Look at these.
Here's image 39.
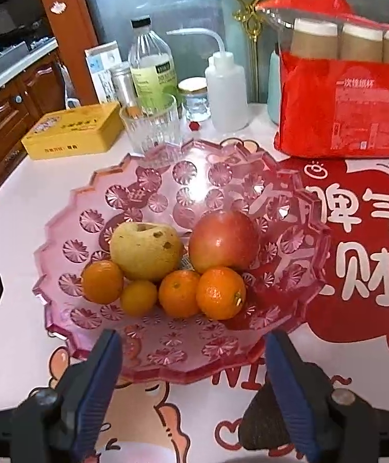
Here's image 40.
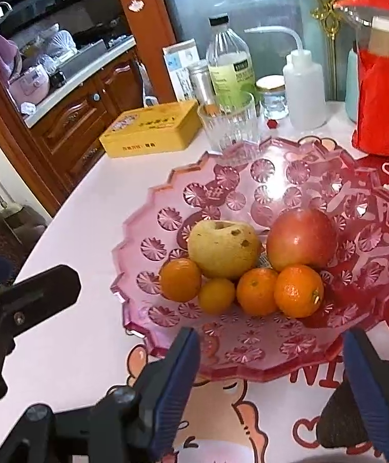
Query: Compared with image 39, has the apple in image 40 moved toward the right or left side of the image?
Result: Right
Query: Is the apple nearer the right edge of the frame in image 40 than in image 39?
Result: Yes
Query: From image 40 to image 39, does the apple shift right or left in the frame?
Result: Left
